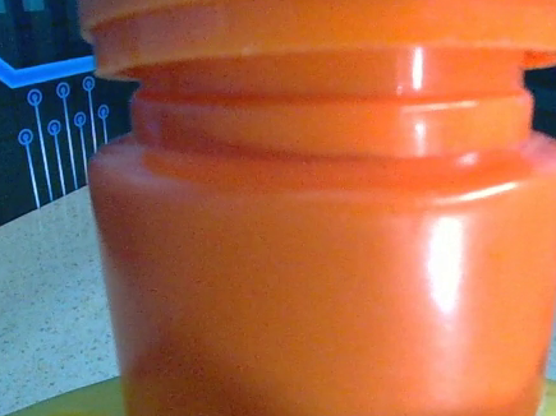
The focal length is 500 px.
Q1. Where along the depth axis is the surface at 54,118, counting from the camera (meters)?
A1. 0.575 meters

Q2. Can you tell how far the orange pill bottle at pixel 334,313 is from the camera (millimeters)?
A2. 46 millimeters

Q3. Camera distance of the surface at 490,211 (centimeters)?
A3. 4.6 centimeters

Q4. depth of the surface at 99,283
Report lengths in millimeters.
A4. 484 millimeters

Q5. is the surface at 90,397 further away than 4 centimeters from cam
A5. yes

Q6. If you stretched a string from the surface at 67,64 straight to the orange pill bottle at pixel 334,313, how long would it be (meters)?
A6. 0.598 meters

